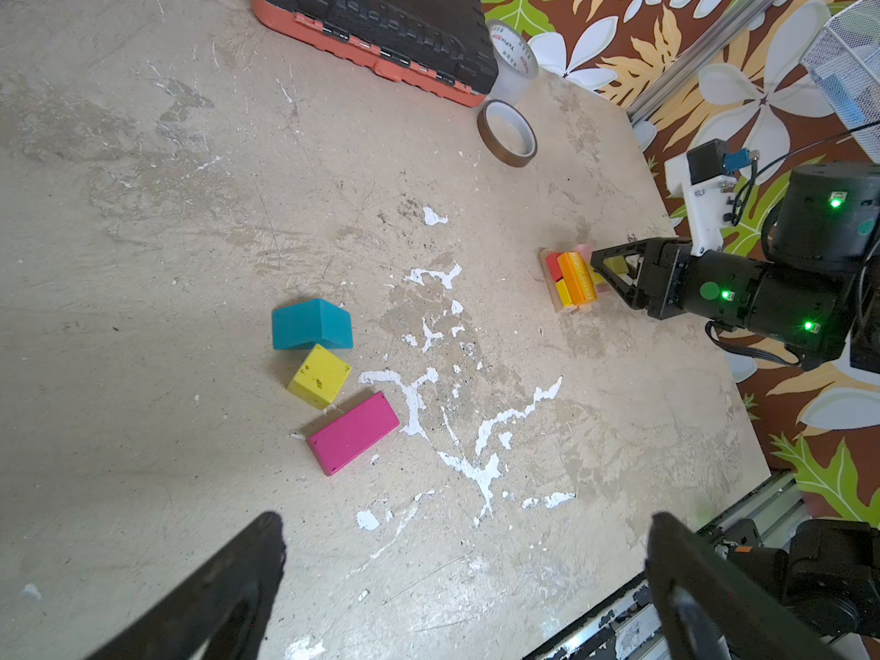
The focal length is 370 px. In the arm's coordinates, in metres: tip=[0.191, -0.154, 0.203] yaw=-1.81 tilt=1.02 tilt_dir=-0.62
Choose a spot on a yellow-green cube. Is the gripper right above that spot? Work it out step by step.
Yellow-green cube: at (322, 374)
Where the gripper would land: (308, 526)
Gap right in the picture ≈ -0.012 m (measured in the arm's xy plane; from this camera angle, the point appears right of the landing spot)
Gap up in the picture ≈ 0.088 m
Picture right, in the arm's axes = (cos(yaw), sin(yaw)) = (cos(-1.81), sin(-1.81)) = (-0.237, -0.972)
Picture up, in the arm's axes = (-sin(yaw), cos(yaw)) = (0.972, -0.237)
Move = gap right × picture right + gap up × picture up = -0.012 × (-0.237, -0.972) + 0.088 × (0.972, -0.237) = (0.088, -0.009) m
New position = tip + move = (0.191, -0.154) + (0.088, -0.009) = (0.279, -0.163) m
Distance to move = √(0.088² + (-0.009)²) = 0.088 m
Lined up (within 0.02 m)? 0.088 ≥ 0.02, so no
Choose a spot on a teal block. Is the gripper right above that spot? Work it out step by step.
Teal block: at (308, 324)
Where the gripper would land: (308, 526)
Gap right in the picture ≈ -0.026 m
Gap up in the picture ≈ 0.123 m
Picture right, in the arm's axes = (cos(yaw), sin(yaw)) = (cos(-1.81), sin(-1.81)) = (-0.237, -0.972)
Picture up, in the arm's axes = (-sin(yaw), cos(yaw)) = (0.972, -0.237)
Move = gap right × picture right + gap up × picture up = -0.026 × (-0.237, -0.972) + 0.123 × (0.972, -0.237) = (0.126, -0.004) m
New position = tip + move = (0.191, -0.154) + (0.126, -0.004) = (0.317, -0.158) m
Distance to move = √(0.126² + (-0.004)²) = 0.126 m
Lined up (within 0.02 m)? 0.126 ≥ 0.02, so no
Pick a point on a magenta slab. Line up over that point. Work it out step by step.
Magenta slab: at (359, 429)
Where the gripper would land: (308, 526)
Gap right in the picture ≈ 0.022 m
Gap up in the picture ≈ 0.059 m
Picture right, in the arm's axes = (cos(yaw), sin(yaw)) = (cos(-1.81), sin(-1.81)) = (-0.237, -0.972)
Picture up, in the arm's axes = (-sin(yaw), cos(yaw)) = (0.972, -0.237)
Move = gap right × picture right + gap up × picture up = 0.022 × (-0.237, -0.972) + 0.059 × (0.972, -0.237) = (0.052, -0.035) m
New position = tip + move = (0.191, -0.154) + (0.052, -0.035) = (0.243, -0.189) m
Distance to move = √(0.052² + (-0.035)²) = 0.063 m
Lined up to begin with (within 0.02 m)? 0.063 ≥ 0.02, so no
